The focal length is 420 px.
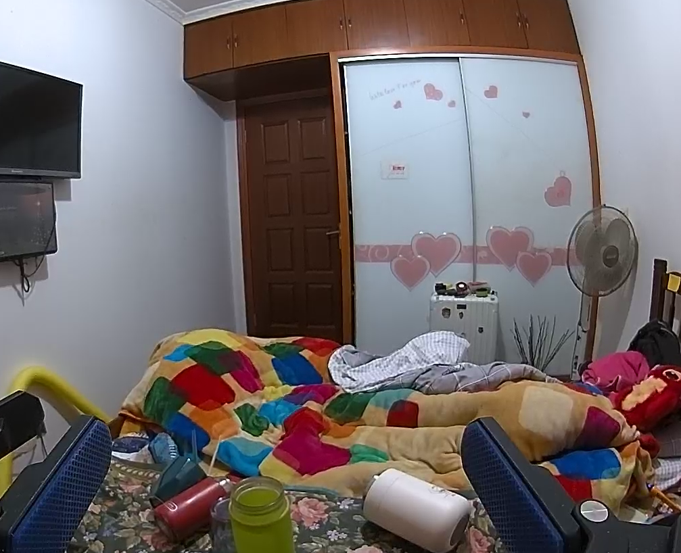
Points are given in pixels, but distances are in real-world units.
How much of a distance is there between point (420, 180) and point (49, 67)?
201.2 cm

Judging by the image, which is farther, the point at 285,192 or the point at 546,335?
the point at 285,192

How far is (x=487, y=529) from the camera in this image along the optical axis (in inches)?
20.93

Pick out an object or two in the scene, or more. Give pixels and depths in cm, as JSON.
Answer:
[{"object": "white standing fan", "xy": [601, 253], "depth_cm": 168.6}, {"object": "frosted wardrobe doors", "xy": [464, 182], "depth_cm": 230.3}]

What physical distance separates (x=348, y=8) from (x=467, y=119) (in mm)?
1002

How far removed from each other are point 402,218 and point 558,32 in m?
1.618

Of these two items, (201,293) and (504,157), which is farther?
(201,293)

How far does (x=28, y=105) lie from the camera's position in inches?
46.16

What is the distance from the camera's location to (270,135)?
309.4cm

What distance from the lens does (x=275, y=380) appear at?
1.260 meters

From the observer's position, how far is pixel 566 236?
7.206ft

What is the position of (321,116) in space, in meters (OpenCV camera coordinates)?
(-0.116, -1.204, 2.997)

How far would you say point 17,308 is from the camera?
48.85 inches

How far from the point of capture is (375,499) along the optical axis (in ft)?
1.663

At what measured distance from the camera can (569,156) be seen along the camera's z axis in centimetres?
214.2

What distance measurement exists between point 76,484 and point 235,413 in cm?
100.4

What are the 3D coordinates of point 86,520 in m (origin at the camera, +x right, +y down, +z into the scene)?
(-0.428, 0.425, 0.536)

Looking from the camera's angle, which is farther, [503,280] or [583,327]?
[503,280]
